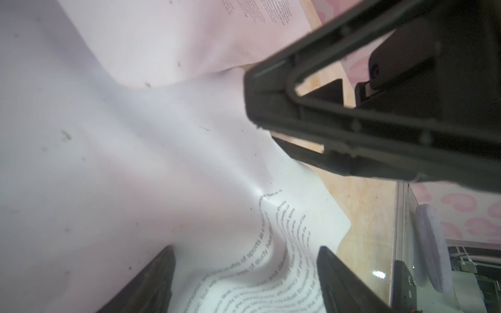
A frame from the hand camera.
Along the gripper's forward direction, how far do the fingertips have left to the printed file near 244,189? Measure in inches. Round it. The printed file near 244,189 is 2 in ahead.
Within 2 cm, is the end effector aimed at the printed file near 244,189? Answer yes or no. yes
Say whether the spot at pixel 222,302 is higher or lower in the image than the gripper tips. The spot at pixel 222,302 is lower in the image.
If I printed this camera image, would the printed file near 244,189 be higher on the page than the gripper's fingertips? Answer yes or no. Yes.
